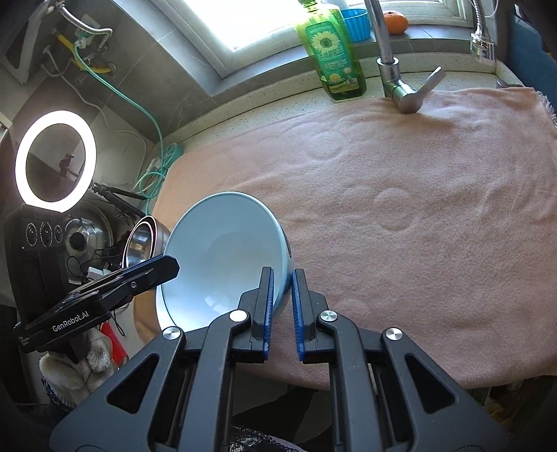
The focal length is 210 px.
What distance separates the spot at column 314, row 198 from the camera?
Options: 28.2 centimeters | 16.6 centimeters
28.2 centimeters

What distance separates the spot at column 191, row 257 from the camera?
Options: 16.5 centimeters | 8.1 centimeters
16.5 centimeters

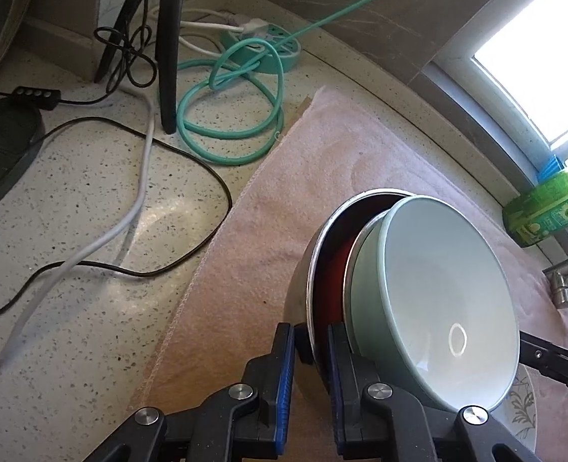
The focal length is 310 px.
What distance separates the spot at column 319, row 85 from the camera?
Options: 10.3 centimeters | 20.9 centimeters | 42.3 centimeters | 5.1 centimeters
42.3 centimeters

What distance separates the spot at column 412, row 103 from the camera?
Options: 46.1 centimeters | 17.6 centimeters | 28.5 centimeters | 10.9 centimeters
46.1 centimeters

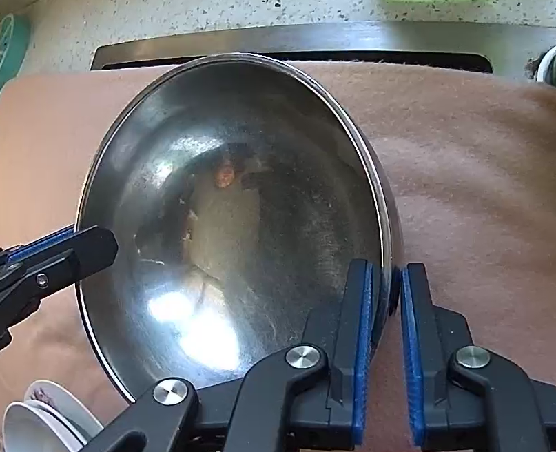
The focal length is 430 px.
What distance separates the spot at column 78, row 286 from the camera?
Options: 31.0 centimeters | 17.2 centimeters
17.2 centimeters

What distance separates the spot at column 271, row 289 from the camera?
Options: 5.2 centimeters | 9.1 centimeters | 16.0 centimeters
16.0 centimeters

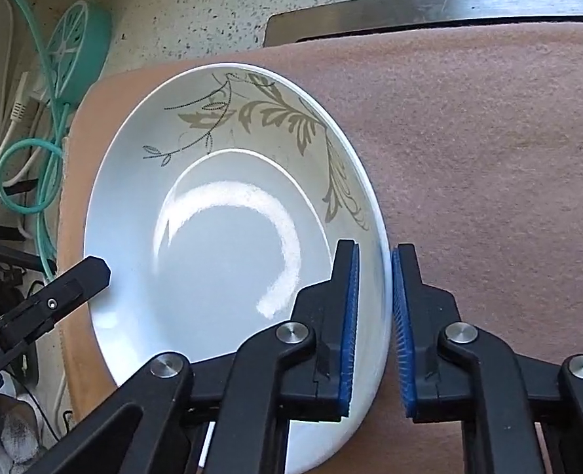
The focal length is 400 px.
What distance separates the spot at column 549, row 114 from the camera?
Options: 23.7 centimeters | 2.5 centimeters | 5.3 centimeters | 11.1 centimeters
11.1 centimeters

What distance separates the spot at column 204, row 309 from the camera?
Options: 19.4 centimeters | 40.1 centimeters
19.4 centimeters

